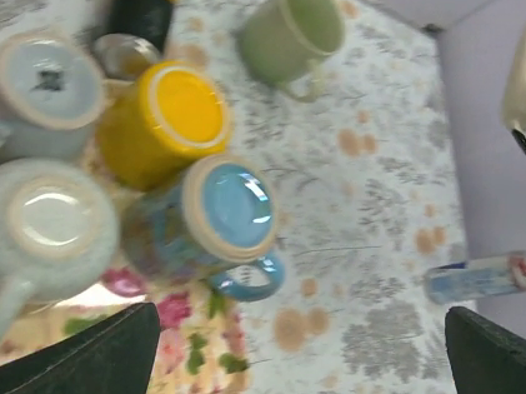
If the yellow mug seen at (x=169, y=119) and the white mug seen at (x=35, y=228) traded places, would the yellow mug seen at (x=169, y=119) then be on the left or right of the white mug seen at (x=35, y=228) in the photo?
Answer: left
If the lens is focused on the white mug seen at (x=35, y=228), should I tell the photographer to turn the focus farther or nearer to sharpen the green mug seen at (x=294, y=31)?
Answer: farther
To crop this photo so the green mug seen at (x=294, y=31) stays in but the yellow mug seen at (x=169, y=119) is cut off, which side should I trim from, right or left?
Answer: left
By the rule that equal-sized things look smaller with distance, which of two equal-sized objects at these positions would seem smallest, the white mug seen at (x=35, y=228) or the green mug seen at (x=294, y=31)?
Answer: the green mug
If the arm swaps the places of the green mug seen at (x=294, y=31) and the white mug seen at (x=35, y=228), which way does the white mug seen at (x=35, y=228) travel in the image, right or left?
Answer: right
